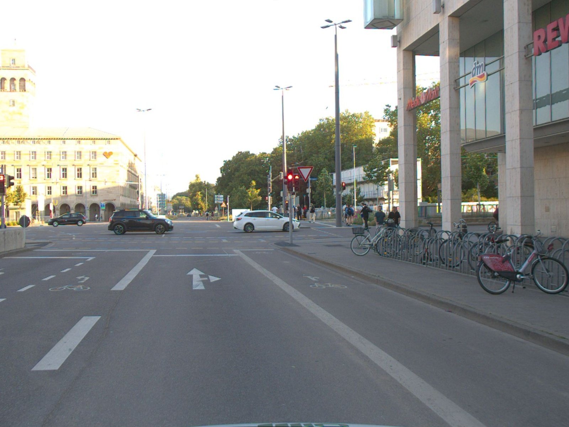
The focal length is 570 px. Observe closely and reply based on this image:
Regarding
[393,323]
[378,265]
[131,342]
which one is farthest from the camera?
[378,265]

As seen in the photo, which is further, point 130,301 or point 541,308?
point 130,301

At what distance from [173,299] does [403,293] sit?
445 cm

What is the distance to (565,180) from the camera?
86.7 ft

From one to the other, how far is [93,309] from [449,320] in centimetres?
550

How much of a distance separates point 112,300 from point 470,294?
20.7 ft

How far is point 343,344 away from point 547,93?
65.2ft

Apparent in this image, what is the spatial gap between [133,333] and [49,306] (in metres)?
2.78

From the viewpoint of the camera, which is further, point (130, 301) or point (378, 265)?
point (378, 265)

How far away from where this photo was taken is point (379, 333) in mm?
7507

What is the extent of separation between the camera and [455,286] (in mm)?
11526

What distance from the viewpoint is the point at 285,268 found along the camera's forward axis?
16.5 m

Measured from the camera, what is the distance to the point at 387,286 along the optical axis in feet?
40.3

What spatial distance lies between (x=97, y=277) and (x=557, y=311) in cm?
1004

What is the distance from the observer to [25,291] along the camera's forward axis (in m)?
11.2

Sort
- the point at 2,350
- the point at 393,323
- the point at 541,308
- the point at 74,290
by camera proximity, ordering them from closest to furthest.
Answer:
the point at 2,350 → the point at 393,323 → the point at 541,308 → the point at 74,290

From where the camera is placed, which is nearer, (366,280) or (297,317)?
(297,317)

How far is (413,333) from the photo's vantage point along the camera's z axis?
24.5 feet

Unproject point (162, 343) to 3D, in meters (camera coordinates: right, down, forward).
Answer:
(-1.45, 1.48, 6.82)

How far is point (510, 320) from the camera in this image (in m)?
7.82

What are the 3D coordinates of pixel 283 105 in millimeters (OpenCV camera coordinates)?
(-78, -11739, 65505)

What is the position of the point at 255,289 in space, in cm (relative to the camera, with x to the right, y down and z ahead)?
(-60, 147, 1175)

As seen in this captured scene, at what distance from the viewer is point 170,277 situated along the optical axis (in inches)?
550
